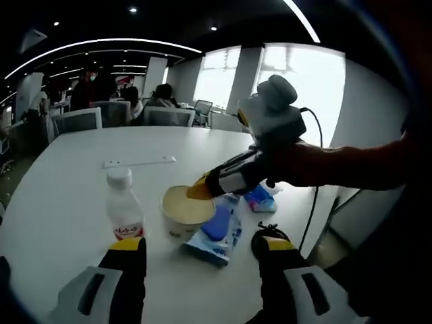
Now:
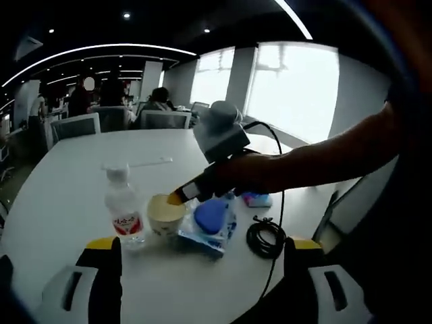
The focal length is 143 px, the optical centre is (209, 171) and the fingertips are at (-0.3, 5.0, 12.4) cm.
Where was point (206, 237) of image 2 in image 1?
[211, 245]
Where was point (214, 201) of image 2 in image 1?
[219, 206]
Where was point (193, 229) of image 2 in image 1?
[198, 237]
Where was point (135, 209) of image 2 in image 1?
[137, 218]
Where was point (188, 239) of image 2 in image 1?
[193, 248]
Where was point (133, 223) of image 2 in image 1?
[136, 232]
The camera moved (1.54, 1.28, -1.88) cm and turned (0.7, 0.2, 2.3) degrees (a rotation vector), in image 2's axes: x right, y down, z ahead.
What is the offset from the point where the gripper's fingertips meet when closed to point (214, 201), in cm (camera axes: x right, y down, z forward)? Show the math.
Same point in image 1: (219, 206)
Lens distortion: small
Without the rotation = (219, 206) rotated by (-0.7, -0.2, -2.3) degrees = (220, 207)
Disparity in x = 220 - 214 = 6 px, too small to triangulate
Depth by eye: about 39.0 cm
Right of the camera: about 1.5 cm
Down from the camera: about 8.3 cm
From the fingertips = (right, down, depth) - fingertips = (1.5, 8.3, 39.0) - (-0.3, 5.0, 12.4) = (1.8, 3.3, 26.6) cm
Would closing now pinch that exact spot? no
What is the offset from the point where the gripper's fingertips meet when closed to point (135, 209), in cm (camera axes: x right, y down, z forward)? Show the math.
Same point in image 1: (137, 218)
Lens distortion: too large to triangulate
Depth by eye: about 18.4 cm
Right of the camera: about -10.9 cm
Down from the camera: about 5.6 cm
From the fingertips = (right, down, depth) - fingertips = (-10.9, 5.6, 18.4) - (-0.3, 5.0, 12.4) = (-10.6, 0.6, 6.0) cm
Would closing now pinch that exact spot? no
